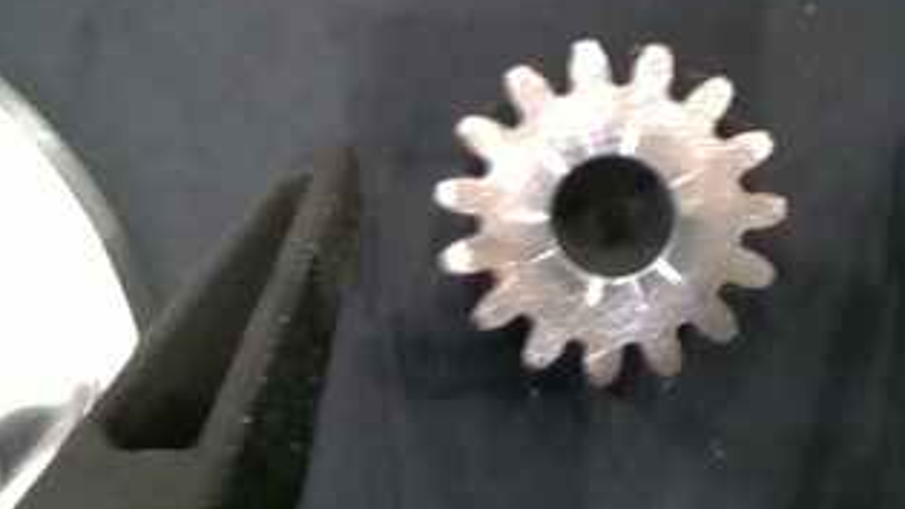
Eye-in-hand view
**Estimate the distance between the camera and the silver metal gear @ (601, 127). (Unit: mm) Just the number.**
119

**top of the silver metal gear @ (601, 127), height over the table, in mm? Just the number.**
19

